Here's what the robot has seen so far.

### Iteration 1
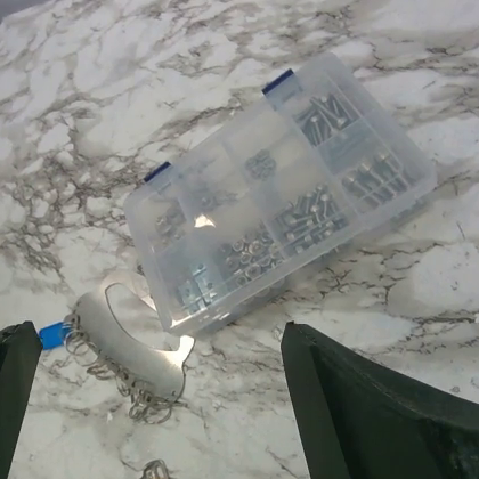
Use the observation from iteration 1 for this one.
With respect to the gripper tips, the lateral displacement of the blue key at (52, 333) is 113 mm left.

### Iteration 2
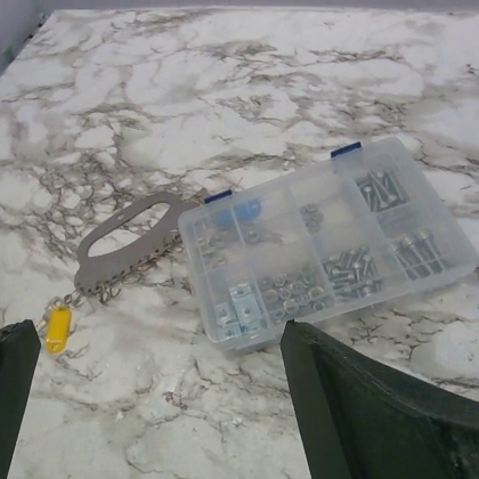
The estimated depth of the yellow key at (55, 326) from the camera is 441 mm.
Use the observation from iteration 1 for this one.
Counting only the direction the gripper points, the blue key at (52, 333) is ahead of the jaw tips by 158 mm.
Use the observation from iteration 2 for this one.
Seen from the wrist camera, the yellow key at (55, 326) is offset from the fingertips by 110 mm left.
